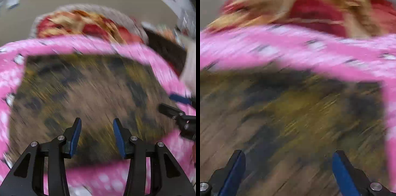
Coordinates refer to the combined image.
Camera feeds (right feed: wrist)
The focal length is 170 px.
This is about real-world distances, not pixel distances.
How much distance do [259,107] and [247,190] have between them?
0.373 ft

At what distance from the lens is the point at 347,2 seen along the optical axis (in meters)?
0.65

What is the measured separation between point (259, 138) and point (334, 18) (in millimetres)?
622

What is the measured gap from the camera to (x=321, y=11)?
64.0 centimetres

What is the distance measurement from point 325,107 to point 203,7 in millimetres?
1527

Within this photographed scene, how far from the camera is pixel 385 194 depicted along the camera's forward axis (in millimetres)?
63

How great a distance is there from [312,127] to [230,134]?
0.343 feet

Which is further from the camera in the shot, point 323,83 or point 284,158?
point 323,83

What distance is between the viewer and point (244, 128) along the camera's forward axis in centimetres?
20.6

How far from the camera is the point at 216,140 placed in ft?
0.62

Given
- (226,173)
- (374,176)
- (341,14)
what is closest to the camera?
(226,173)

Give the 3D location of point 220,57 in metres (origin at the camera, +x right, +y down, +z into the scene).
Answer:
(-0.155, -0.084, 0.306)

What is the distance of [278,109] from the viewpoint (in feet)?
0.74

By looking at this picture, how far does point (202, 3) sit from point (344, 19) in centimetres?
124.4

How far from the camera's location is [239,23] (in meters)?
0.46

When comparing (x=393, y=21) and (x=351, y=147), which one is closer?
(x=351, y=147)

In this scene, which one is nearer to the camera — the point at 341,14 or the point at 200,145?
the point at 200,145

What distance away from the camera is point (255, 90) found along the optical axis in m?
0.25

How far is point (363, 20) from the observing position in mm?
666

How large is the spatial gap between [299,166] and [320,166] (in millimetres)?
23

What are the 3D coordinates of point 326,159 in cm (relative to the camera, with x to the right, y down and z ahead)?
(3.3, 7.1, 18.3)

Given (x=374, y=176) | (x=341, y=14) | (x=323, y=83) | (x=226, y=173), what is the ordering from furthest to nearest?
(x=341, y=14) > (x=323, y=83) > (x=374, y=176) > (x=226, y=173)

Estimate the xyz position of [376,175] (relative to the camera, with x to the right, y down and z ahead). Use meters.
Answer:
(0.094, 0.088, 0.164)
